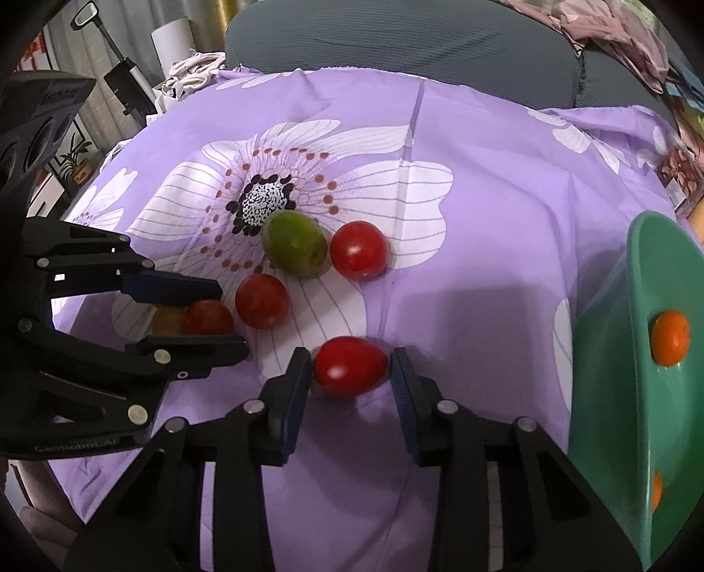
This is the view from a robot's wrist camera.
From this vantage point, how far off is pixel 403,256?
It's 5.9 in away.
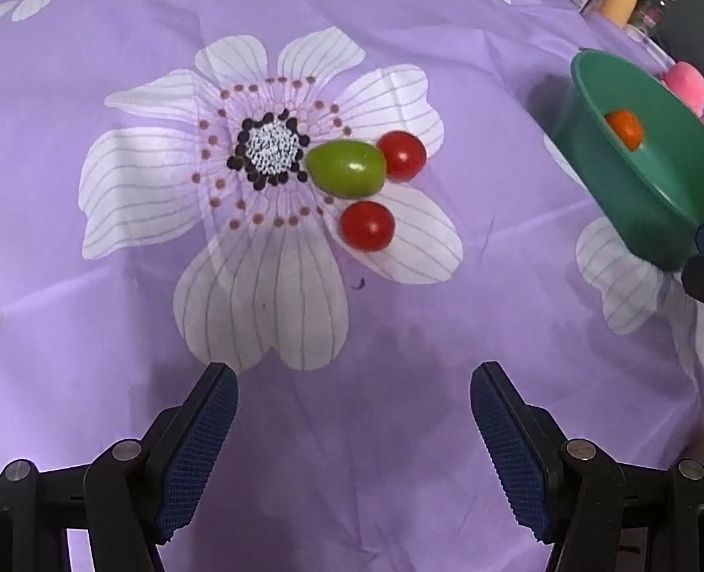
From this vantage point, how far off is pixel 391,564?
It's 5.3 in away.
